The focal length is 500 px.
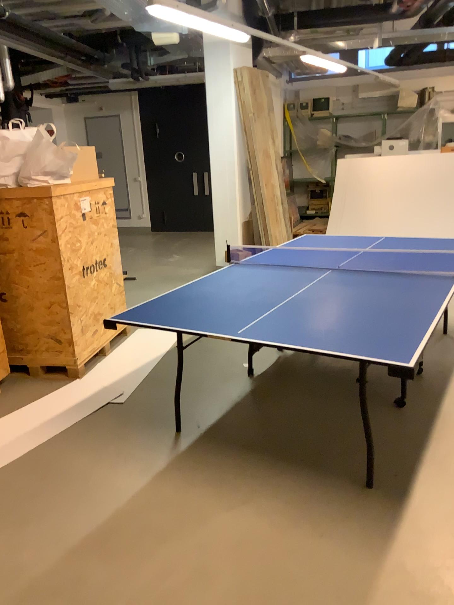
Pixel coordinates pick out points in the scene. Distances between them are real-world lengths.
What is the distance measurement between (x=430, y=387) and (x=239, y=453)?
134 centimetres

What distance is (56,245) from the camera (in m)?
3.39

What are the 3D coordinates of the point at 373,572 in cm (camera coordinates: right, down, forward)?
(55, 103, 187)

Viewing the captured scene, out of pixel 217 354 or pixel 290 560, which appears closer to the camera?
pixel 290 560

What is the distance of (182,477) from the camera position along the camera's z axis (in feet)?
8.12

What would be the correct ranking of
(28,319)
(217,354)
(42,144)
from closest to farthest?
(42,144)
(28,319)
(217,354)

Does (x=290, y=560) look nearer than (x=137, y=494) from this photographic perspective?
Yes

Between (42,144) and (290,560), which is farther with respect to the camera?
(42,144)

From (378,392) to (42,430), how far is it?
207 centimetres

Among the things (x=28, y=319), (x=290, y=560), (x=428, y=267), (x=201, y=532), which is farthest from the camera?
(x=28, y=319)

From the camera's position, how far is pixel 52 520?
222cm

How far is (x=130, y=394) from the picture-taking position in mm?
3395

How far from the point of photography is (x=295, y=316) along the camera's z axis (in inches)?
94.5

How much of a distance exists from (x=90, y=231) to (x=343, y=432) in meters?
2.35

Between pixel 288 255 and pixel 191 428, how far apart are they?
1444 mm

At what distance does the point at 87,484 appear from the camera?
2451mm

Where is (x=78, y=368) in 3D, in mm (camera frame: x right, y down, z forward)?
(-1107, 545, 3748)

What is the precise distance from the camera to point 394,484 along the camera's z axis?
2.34 m

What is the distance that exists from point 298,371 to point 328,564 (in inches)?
69.0

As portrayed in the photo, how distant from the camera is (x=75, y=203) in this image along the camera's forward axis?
3609 millimetres

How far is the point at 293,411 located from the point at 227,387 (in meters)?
0.56

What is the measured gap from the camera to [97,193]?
386 cm

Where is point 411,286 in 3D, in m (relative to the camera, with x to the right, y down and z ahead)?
(1.03, -0.05, 2.78)
